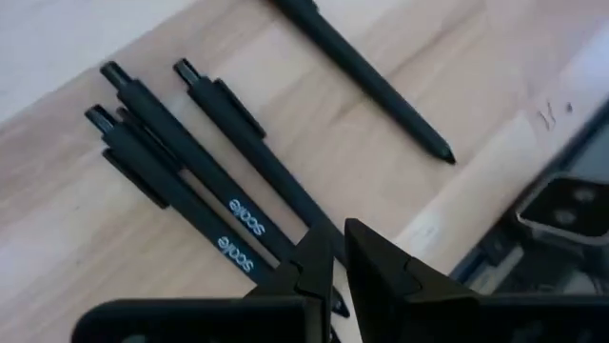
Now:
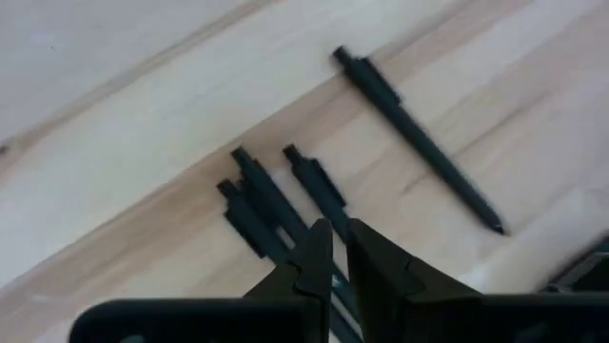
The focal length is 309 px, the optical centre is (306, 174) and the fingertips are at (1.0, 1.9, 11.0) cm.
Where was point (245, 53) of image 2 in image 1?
out of view
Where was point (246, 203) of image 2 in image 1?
[135, 140]
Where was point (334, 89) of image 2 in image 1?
out of view
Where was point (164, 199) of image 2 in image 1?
[11, 138]
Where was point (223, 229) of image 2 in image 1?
[106, 172]
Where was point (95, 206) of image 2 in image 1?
out of view
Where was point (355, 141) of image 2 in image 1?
[267, 59]
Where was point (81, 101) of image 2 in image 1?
out of view
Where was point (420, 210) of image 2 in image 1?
[355, 140]
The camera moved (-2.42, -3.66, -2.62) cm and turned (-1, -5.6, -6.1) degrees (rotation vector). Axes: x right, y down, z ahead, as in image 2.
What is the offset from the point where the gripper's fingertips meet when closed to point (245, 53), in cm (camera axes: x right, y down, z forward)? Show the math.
In image 1: out of view, so can't triangulate
Estimated depth ~ 14.2 cm
Right of the camera = (x - centre x) * depth / focal length = (245 - 306) * 14.2 / 309 = -2.8 cm
Down from the camera = (y - centre y) * depth / focal length = (53 - 174) * 14.2 / 309 = -5.6 cm
Offset = (right, down, depth) - fingertips = (-2.8, -5.6, 14.2) - (1.0, 1.9, 11.0) = (-3.8, -7.5, 3.2) cm
Between the fingers? no
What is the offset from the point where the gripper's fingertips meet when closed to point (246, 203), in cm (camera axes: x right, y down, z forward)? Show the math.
In image 1: (135, 140)
Lens distortion: small
Without the rotation = (135, 140) rotated by (1, 5.6, 6.1) degrees = (177, 121)
Parallax in y = 121 - 203 = -82 px
Pixels from centre = 121 - 174 = -53 px
Depth = (focal length * move down - pixels from centre * move ahead) / parallax = (309 * (-3.66) - (-53) * (-2.62)) / (-82) = (-1130.94 - 138.86) / (-82) = -1269.8 / (-82) = 15.5 cm
Right of the camera = (x - centre x) * depth / focal length = (246 - 306) * 15.5 / 309 = -3.0 cm
Down from the camera = (y - centre y) * depth / focal length = (203 - 174) * 15.5 / 309 = 1.5 cm
Offset = (right, down, depth) - fingertips = (-3.0, 1.5, 15.5) - (1.0, 1.9, 11.0) = (-4.0, -0.4, 4.5) cm
Between the fingers? no
